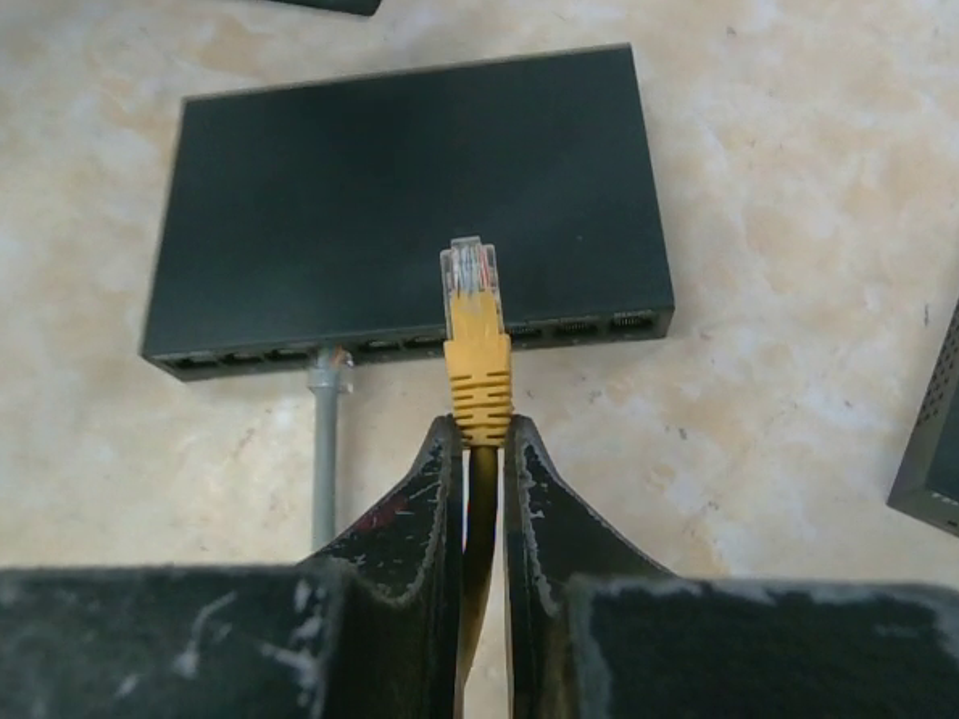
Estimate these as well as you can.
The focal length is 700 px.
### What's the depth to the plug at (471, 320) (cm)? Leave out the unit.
14.5

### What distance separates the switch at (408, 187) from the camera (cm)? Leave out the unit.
22.0

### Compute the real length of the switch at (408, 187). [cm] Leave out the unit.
15.6

